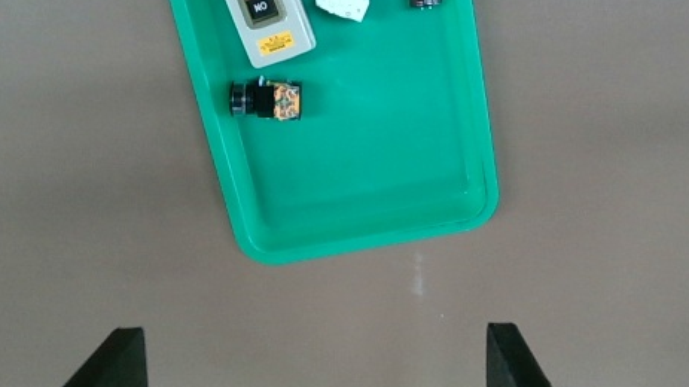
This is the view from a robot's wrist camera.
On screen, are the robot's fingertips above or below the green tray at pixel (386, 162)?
below
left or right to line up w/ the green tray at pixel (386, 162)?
right
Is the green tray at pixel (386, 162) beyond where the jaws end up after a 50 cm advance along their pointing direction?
no
